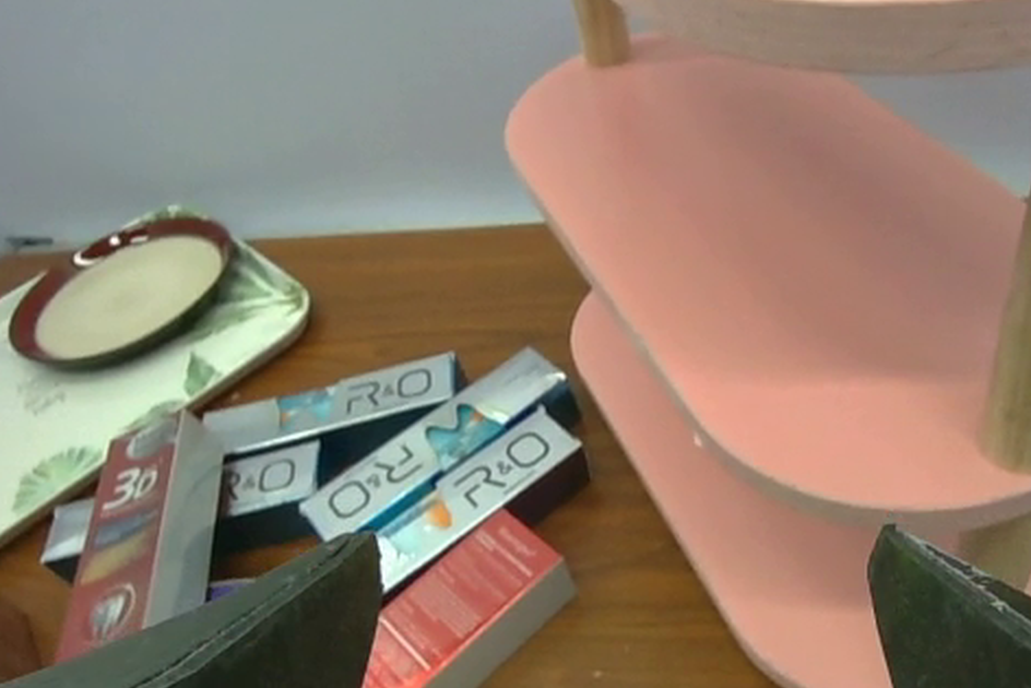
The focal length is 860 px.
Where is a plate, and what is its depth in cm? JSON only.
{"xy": [129, 289], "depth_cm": 78.0}
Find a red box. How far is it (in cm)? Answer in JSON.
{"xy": [470, 610], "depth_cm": 47.0}
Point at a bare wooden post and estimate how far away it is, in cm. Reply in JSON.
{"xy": [593, 16], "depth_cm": 49.6}
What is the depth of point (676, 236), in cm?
39.6
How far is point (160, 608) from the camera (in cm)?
45.5
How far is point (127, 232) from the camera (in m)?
0.829
